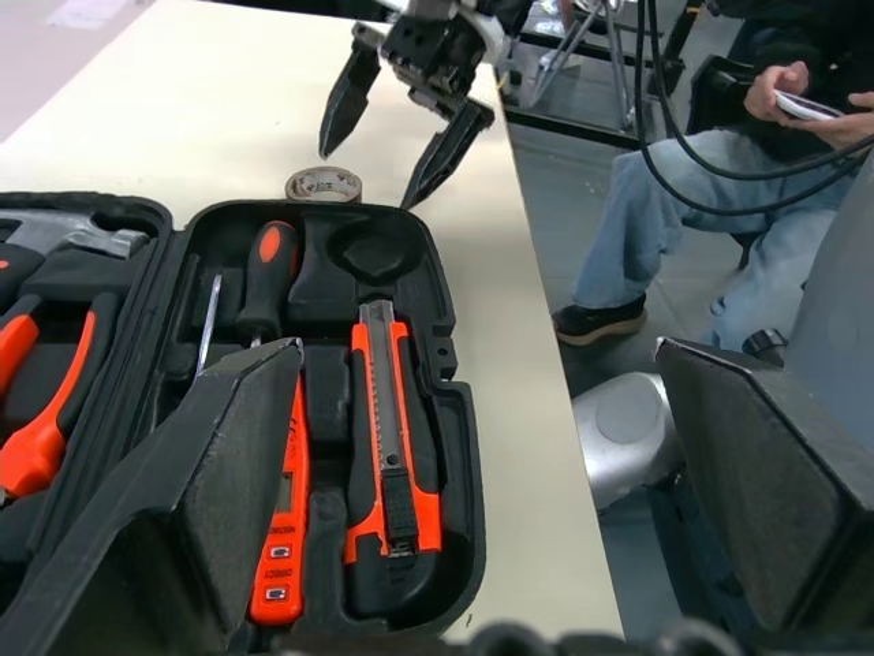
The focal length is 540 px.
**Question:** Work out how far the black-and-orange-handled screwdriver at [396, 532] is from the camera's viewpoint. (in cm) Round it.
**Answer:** About 20 centimetres

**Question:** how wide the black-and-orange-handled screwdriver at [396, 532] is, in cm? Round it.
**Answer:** About 3 centimetres

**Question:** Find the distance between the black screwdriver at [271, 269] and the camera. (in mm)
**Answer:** About 285 millimetres

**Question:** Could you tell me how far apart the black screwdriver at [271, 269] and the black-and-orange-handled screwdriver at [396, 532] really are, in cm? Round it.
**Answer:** About 15 centimetres

